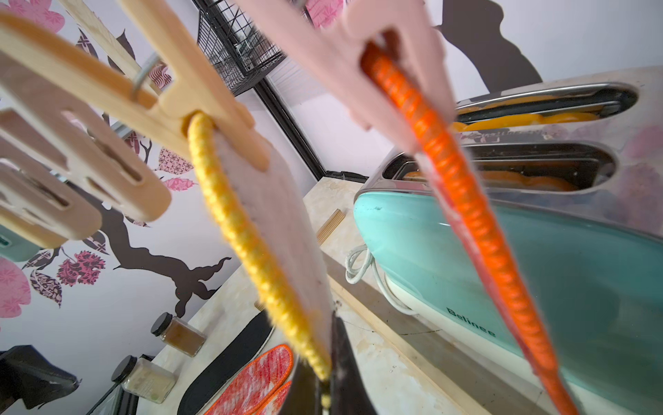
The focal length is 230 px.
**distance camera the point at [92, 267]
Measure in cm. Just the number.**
58.3

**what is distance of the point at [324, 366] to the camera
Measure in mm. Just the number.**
66

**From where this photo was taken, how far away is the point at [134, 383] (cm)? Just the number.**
45.1

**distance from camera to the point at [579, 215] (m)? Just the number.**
0.114

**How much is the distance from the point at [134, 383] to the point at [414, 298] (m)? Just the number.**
0.551

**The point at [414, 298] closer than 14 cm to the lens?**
no

